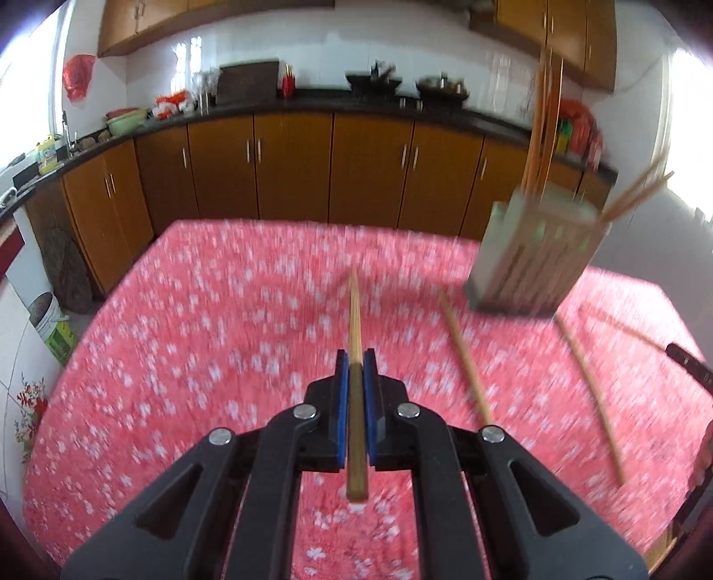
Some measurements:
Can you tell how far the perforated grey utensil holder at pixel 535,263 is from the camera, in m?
0.230 m

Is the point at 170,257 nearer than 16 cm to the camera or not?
No

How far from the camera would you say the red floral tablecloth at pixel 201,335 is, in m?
0.222 m

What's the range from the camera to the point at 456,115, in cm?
122.0 cm

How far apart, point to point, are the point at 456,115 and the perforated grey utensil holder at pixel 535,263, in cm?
142.1 cm

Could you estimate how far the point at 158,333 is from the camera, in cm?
21.3 cm

